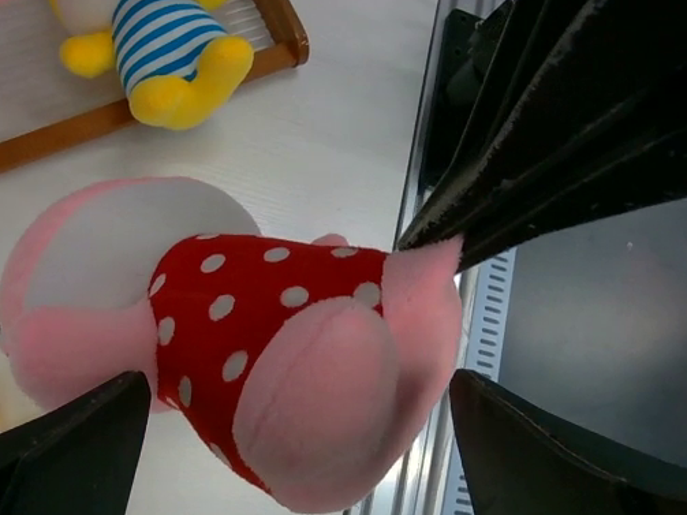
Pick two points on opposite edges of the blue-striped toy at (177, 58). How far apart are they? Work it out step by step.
Physical size ≈ 13.6 cm
Opposite edges: (62, 58), (251, 58)
Size in pixels = 251 - 62 = 189 px
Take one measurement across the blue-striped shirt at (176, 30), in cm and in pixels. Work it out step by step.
Physical size ≈ 7.5 cm
Opposite edges: (115, 44), (216, 21)
Size in pixels = sqrt((216 - 115)^2 + (44 - 21)^2) = 104 px
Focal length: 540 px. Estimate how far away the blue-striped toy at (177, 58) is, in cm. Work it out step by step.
Distance from the camera = focal length * physical size / size in pixels = 540 * 13.6 / 189 = 38.9 cm
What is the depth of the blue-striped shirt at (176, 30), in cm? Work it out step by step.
Distance from the camera = focal length * physical size / size in pixels = 540 * 7.5 / 104 = 38.9 cm
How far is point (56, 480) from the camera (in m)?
0.094
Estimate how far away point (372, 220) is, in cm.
50.6
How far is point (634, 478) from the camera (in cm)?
7.3
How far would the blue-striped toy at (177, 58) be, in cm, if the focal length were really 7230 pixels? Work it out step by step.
Distance from the camera = focal length * physical size / size in pixels = 7230 * 13.6 / 189 = 520.3 cm
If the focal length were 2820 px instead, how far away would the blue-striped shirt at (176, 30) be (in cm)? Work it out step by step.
Distance from the camera = focal length * physical size / size in pixels = 2820 * 7.5 / 104 = 203.4 cm
